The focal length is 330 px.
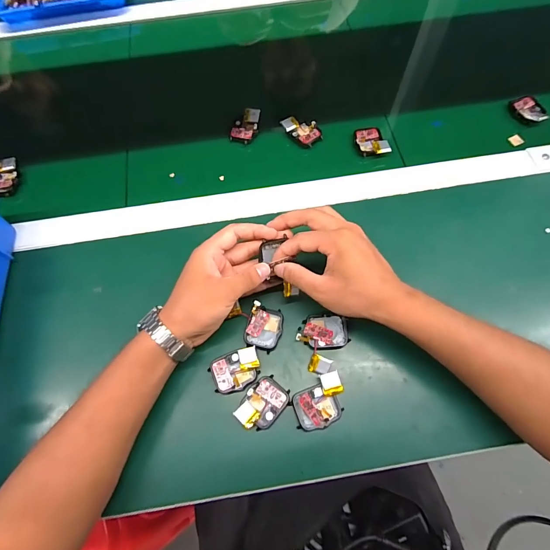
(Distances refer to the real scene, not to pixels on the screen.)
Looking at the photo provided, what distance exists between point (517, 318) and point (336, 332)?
0.662 feet

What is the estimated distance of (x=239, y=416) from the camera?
0.320 metres

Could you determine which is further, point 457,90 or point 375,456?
point 457,90

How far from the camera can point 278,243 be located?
0.345 meters

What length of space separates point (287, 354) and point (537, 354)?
227mm

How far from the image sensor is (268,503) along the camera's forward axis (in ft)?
1.372

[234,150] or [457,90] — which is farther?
[457,90]

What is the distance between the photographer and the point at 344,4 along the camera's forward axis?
92.7cm

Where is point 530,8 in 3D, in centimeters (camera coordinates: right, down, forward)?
(52.5, -54.7, 68.3)

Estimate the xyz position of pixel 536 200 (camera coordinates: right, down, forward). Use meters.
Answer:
(0.329, -0.094, 0.418)

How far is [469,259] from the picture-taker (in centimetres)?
39.7

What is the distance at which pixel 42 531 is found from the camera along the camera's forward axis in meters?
0.246

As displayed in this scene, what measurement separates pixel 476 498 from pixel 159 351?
1.052 meters

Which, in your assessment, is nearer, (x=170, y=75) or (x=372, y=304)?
(x=372, y=304)

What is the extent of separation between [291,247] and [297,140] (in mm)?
217

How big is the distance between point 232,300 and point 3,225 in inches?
11.96

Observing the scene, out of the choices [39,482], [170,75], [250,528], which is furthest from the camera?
[170,75]

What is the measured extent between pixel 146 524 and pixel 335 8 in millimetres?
1344

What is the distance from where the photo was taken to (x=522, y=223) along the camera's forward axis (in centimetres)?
40.4

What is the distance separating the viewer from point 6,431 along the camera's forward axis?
1.151ft

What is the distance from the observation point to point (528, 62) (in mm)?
744

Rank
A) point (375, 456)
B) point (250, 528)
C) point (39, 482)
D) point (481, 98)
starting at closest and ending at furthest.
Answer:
1. point (39, 482)
2. point (375, 456)
3. point (250, 528)
4. point (481, 98)

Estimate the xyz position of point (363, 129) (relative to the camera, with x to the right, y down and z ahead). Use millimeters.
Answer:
(123, -203, 462)
